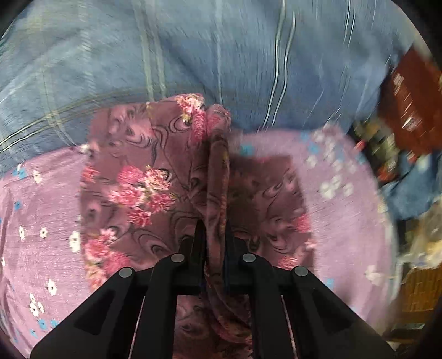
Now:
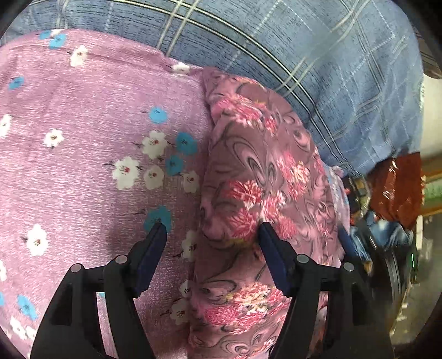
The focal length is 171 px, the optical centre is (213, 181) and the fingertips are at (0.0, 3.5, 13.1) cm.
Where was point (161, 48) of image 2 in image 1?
[69, 144]
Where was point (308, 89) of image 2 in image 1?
[182, 79]
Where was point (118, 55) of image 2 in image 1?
[52, 164]
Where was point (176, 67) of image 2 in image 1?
[83, 151]
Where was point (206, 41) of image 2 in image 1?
[79, 124]
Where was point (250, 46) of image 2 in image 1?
[99, 102]
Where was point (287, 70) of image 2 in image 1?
[141, 86]
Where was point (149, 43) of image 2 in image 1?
[63, 145]
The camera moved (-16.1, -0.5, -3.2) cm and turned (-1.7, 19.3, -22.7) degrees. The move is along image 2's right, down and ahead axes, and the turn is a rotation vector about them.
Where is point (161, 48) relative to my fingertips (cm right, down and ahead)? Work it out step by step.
In image 1: (69, 144)
Lens distortion: too large to triangulate
Estimated depth ≈ 12.8 cm
Right of the camera ≈ -5.3 cm
Down from the camera ≈ -13.4 cm
From the fingertips = (right, down, depth) - fingertips = (-5.3, -13.4, 12.8) - (0.0, 3.5, 13.1) = (-5.3, -16.9, -0.3) cm
Is that point where the fingertips would close? no
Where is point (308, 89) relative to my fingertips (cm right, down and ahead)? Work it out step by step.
In image 1: (182, 79)
Lens distortion: too large to triangulate
Estimated depth ≈ 16.9 cm
Right of the camera ≈ 12.1 cm
Down from the camera ≈ -11.6 cm
From the fingertips = (right, down, depth) - fingertips = (12.1, -11.6, 16.9) - (0.0, 3.5, 13.1) = (12.1, -15.1, 3.8) cm
Is that point where the fingertips would close? no
